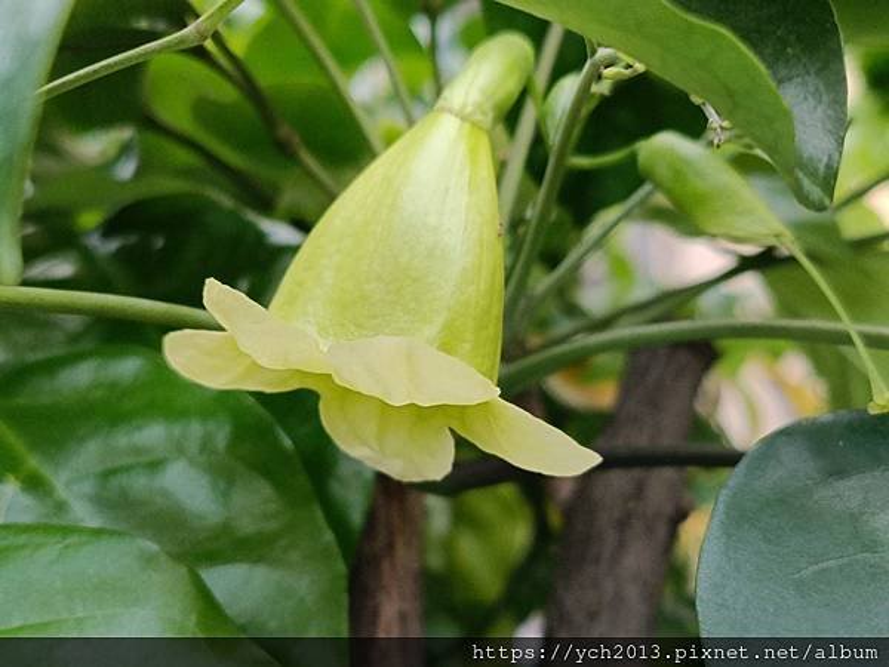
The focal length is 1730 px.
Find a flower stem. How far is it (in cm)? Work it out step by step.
Pixel: (550, 187)
Endpoints: (508, 320), (594, 57)
Span in the image = sqrt((594 - 508)**2 + (320 - 57)**2) = 277 px
True span ~ 4.2 cm
Depth = focal length * true span / span in the image = 1730 * 4.2 / 277 = 26.2 cm
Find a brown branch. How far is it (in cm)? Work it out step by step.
Pixel: (609, 463)
Endpoints: (417, 486), (743, 454)
Span in the image = sqrt((743 - 417)**2 + (486 - 454)**2) = 328 px
True span ~ 5.6 cm
Depth = focal length * true span / span in the image = 1730 * 5.6 / 328 = 29.5 cm
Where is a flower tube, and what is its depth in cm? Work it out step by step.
Pixel: (396, 301)
Endpoints: (343, 448), (503, 34)
Span in the image = sqrt((503 - 343)**2 + (448 - 34)**2) = 444 px
True span ~ 6.0 cm
Depth = focal length * true span / span in the image = 1730 * 6.0 / 444 = 23.4 cm
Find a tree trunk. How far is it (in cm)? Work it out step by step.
Pixel: (628, 506)
Endpoints: (590, 636), (676, 346)
Span in the image = sqrt((676 - 590)**2 + (636 - 346)**2) = 302 px
True span ~ 6.0 cm
Depth = focal length * true span / span in the image = 1730 * 6.0 / 302 = 34.4 cm
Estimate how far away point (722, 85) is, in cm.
21.5
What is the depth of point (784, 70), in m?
0.225
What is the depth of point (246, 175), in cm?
36.0
